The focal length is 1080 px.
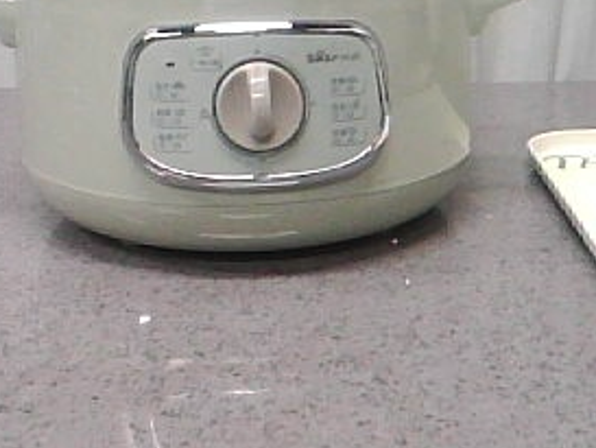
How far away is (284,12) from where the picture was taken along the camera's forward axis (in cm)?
48.0

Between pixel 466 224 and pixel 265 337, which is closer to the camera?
pixel 265 337

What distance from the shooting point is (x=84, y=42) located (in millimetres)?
501

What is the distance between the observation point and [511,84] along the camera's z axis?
930 millimetres

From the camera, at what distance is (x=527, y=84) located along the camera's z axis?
92.9 centimetres

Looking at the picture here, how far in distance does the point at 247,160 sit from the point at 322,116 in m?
0.039

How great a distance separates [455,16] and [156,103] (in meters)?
0.159

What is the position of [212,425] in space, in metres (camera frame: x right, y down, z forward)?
(-0.031, 0.073, 0.387)

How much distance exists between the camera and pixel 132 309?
1.588 ft

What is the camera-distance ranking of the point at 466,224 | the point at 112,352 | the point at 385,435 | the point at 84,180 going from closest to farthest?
the point at 385,435, the point at 112,352, the point at 84,180, the point at 466,224

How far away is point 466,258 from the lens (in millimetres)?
535

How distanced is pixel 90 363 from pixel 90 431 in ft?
0.179

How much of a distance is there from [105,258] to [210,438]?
0.187 meters

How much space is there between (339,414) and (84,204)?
0.199 metres

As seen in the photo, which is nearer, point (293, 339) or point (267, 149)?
point (293, 339)

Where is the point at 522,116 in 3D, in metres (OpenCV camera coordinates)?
(0.169, -0.080, 0.811)

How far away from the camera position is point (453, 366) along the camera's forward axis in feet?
1.396

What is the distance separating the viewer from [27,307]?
0.490 m

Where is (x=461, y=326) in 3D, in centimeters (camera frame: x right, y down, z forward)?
(7.0, 4.4, 45.9)

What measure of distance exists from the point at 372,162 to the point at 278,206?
49 mm

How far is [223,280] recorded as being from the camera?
0.513 metres

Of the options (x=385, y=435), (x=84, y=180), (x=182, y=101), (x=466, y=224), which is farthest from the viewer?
(x=466, y=224)

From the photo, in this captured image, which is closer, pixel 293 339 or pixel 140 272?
pixel 293 339
